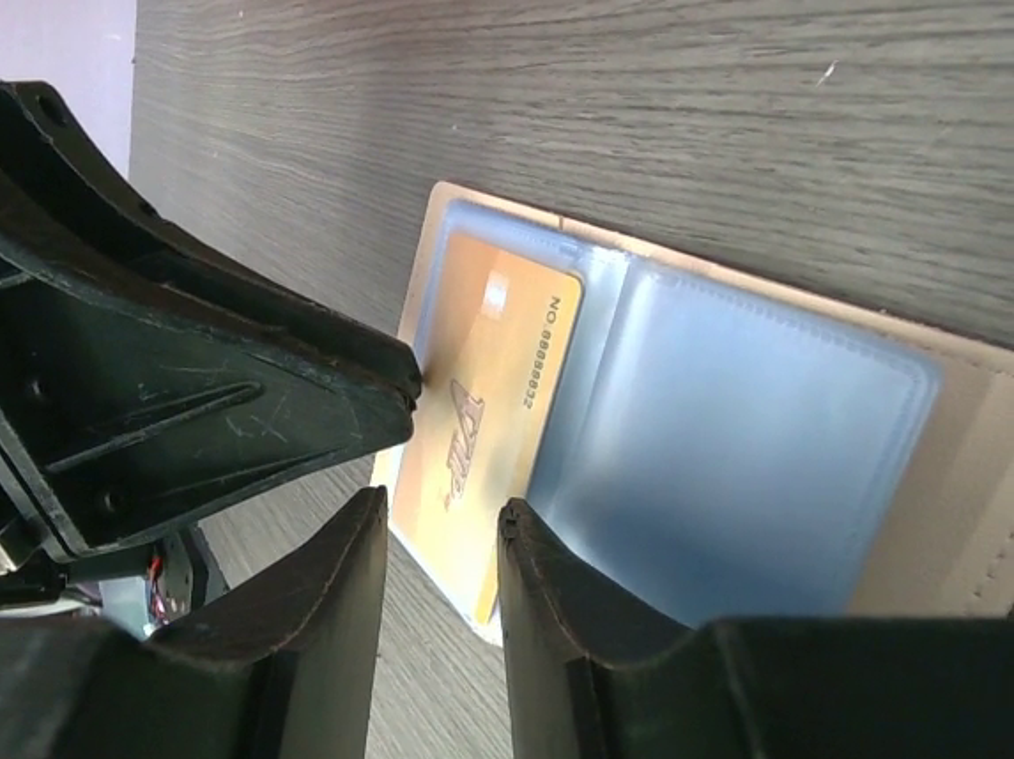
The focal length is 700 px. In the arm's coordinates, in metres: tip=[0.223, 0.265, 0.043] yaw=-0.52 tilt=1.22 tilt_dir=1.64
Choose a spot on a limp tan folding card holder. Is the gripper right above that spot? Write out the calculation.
Limp tan folding card holder: at (942, 552)
Spot straight below the gripper: (526, 502)
Gap right in the image: about 0.084 m
Gap up in the image: about -0.002 m
Image right, in the arm's axes = (cos(yaw), sin(yaw)) = (cos(-0.52), sin(-0.52)) = (0.868, -0.497)
Image up, in the arm's axes = (-sin(yaw), cos(yaw)) = (0.497, 0.868)
Move = gap right * image right + gap up * image up = 0.084 * (0.868, -0.497) + (-0.002) * (0.497, 0.868) = (0.072, -0.043) m
Goal = tip + move = (0.223, 0.265) + (0.072, -0.043) = (0.295, 0.222) m
Length of the move = sqrt(0.072^2 + (-0.043)^2) = 0.084 m
Lined up (within 0.02 m)? 0.084 >= 0.02, so no
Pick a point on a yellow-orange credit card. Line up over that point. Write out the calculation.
Yellow-orange credit card: at (507, 308)
Spot straight below the gripper: (526, 502)
Gap right in the image: about -0.003 m
Gap up in the image: about 0.046 m
Image right, in the arm's axes = (cos(yaw), sin(yaw)) = (cos(-0.52), sin(-0.52)) = (0.868, -0.497)
Image up, in the arm's axes = (-sin(yaw), cos(yaw)) = (0.497, 0.868)
Move = gap right * image right + gap up * image up = -0.003 * (0.868, -0.497) + 0.046 * (0.497, 0.868) = (0.020, 0.041) m
Goal = tip + move = (0.223, 0.265) + (0.020, 0.041) = (0.243, 0.306) m
Length of the move = sqrt(0.020^2 + 0.041^2) = 0.046 m
Lined up before the move (within 0.02 m)? 0.046 >= 0.02, so no
